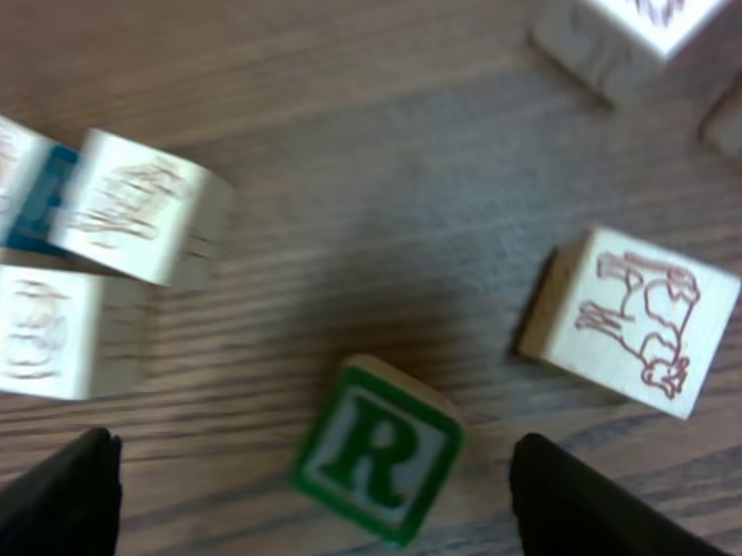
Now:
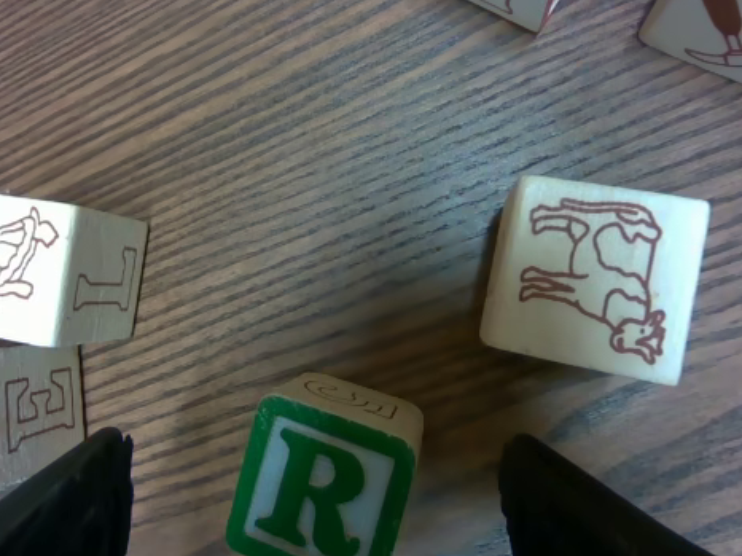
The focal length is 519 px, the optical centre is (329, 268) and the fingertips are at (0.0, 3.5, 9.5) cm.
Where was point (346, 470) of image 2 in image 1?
[403, 437]
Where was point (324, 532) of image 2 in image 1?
[375, 484]
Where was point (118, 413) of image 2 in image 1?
[179, 355]
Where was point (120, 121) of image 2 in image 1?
[235, 101]
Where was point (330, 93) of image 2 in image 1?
[429, 117]
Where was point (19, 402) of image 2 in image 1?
[109, 327]
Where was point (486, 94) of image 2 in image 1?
[564, 149]
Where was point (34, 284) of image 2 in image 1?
[159, 229]
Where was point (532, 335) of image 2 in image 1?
[579, 356]
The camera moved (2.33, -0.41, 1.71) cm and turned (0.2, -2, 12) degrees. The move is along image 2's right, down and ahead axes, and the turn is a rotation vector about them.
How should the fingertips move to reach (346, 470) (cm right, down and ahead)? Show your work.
Match in image 1: (403, 437)
Lens distortion: small
With the camera's turn undone = (403, 437) rotated by (-0.2, 2, -12) degrees = (456, 419)
Parallax in x = 456 - 346 = 110 px
Pixels from centre = 456 - 329 = 127 px
Depth = (focal length * move right - pixels from centre * move ahead) / parallax = (519 * 2.33 - 127 * 1.71) / 110 = (1209.27 - 217.17) / 110 = 992.1 / 110 = 9.0 cm
Right of the camera = (x - centre x) * depth / focal length = (346 - 329) * 9.0 / 519 = 0.3 cm
Down from the camera = (y - centre y) * depth / focal length = (470 - 268) * 9.0 / 519 = 3.5 cm
Offset = (right, down, depth) - fingertips = (0.3, 3.5, 9.0) - (0.0, 3.5, 9.5) = (0.3, 0.0, -0.5) cm
Between the fingers? yes
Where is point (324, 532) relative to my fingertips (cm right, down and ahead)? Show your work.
Match in image 1: (375, 484)
Lens distortion: small
With the camera's turn undone = (375, 484) rotated by (-0.2, 2, -12) degrees = (438, 471)
Parallax in x = 438 - 324 = 114 px
Pixels from centre = 438 - 329 = 109 px
Depth = (focal length * move right - pixels from centre * move ahead) / parallax = (519 * 2.33 - 109 * 1.71) / 114 = (1209.27 - 186.39) / 114 = 1022.88 / 114 = 9.0 cm
Right of the camera = (x - centre x) * depth / focal length = (324 - 329) * 9.0 / 519 = -0.1 cm
Down from the camera = (y - centre y) * depth / focal length = (532 - 268) * 9.0 / 519 = 4.6 cm
Offset = (right, down, depth) - fingertips = (-0.1, 4.6, 9.0) - (0.0, 3.5, 9.5) = (-0.1, 1.1, -0.5) cm
Between the fingers? yes
